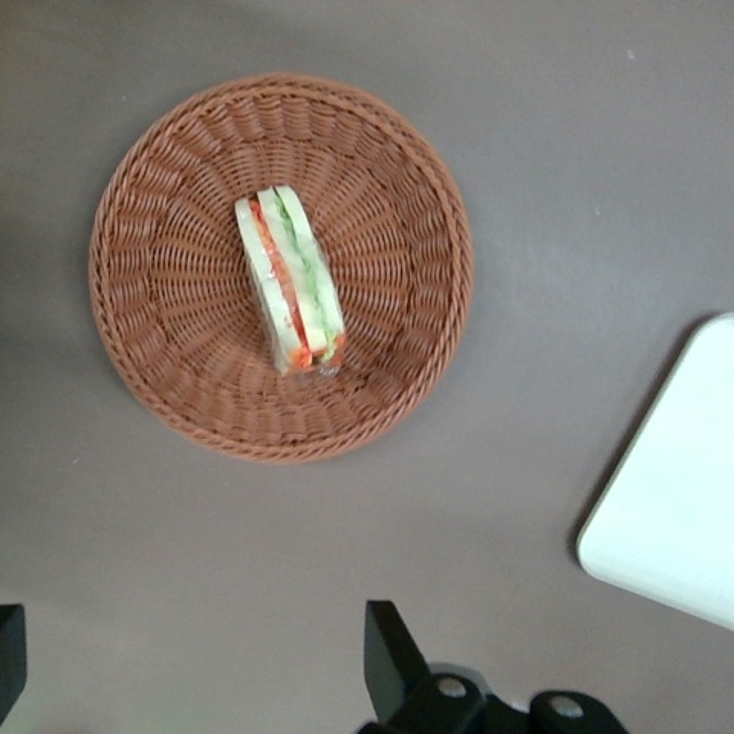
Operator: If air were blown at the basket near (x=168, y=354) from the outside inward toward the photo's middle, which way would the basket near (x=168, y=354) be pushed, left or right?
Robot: right
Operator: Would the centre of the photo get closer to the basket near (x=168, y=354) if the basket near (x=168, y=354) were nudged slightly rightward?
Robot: yes
